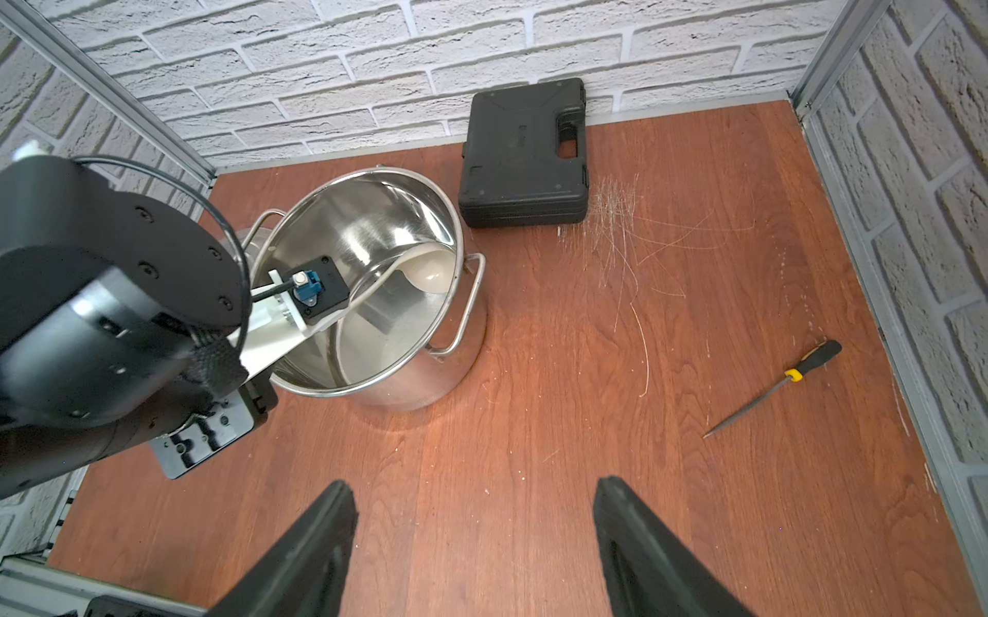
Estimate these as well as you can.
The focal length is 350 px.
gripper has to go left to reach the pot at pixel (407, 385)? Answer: Yes
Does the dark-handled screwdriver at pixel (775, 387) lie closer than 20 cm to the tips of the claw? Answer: No
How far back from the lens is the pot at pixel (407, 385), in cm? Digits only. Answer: 37.0
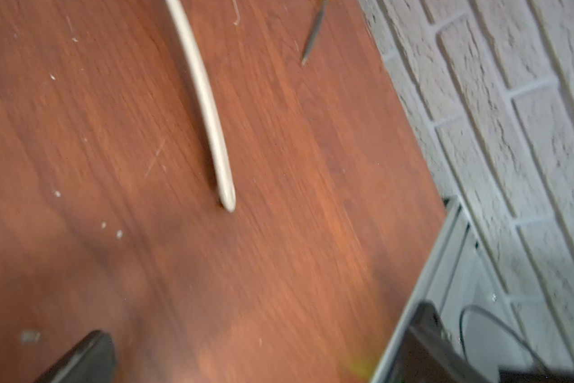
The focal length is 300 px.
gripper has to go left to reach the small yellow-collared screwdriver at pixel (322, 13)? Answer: No
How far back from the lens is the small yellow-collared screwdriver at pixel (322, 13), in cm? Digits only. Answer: 30.2
